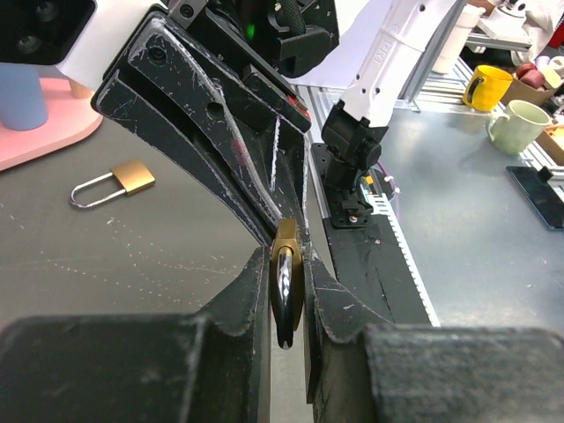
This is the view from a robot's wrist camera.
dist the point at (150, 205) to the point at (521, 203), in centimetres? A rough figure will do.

About 68 cm

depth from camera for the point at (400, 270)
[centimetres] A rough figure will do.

About 51 cm

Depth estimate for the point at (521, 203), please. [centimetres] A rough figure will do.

About 67 cm

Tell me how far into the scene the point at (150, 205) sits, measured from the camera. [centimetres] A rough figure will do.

About 51 cm

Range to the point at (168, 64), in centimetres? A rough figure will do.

About 15 cm

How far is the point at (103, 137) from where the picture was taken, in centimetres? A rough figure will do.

About 58 cm

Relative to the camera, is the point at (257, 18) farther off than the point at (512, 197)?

No

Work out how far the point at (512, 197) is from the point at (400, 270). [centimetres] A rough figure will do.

About 35 cm

